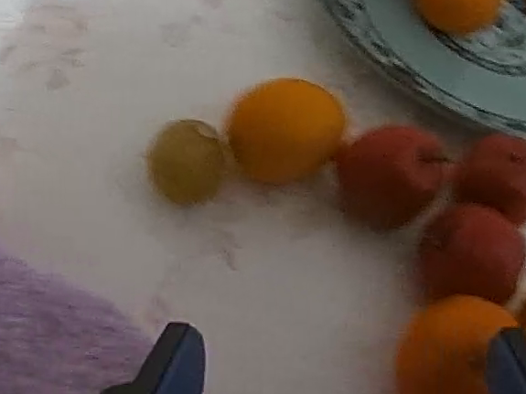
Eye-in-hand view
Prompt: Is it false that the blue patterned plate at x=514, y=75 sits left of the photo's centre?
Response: yes

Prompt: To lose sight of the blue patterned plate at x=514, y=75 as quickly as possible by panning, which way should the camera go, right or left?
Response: left

